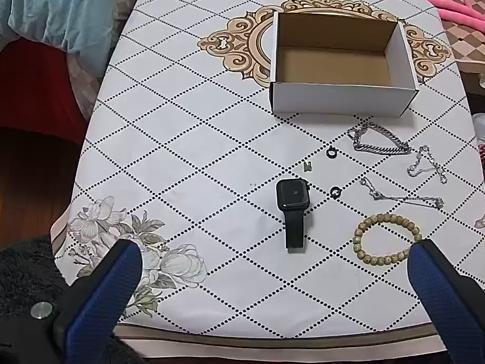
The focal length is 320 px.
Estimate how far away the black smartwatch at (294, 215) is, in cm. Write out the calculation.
Real size: about 7.6 cm
Edge pixels: (291, 179), (297, 248)
Size in the image = sqrt((297 - 291)^2 + (248 - 179)^2) = 69 px
Depth = focal length * real size / size in the image = 320 * 7.6 / 69 = 35.2 cm
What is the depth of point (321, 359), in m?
0.320
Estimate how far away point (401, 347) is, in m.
0.316
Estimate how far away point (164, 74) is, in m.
0.456
